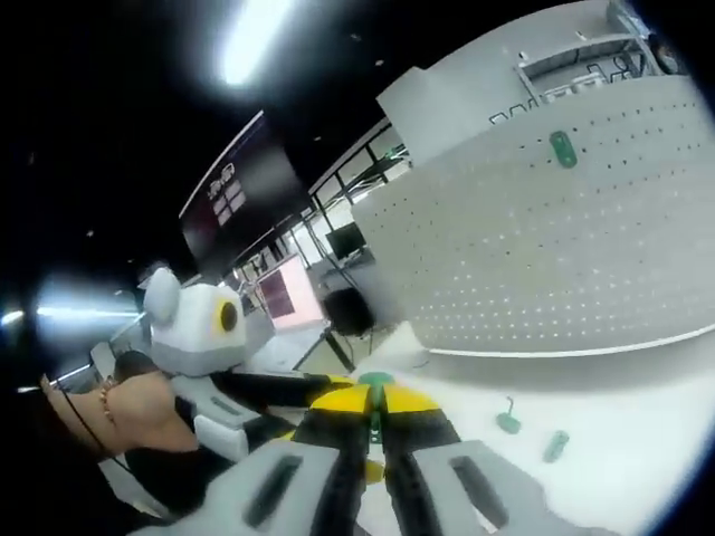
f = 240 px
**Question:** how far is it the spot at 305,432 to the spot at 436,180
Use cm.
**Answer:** Approx. 33.9 cm

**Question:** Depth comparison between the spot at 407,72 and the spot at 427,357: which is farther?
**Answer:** The spot at 407,72

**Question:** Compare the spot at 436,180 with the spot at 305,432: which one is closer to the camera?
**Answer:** The spot at 305,432

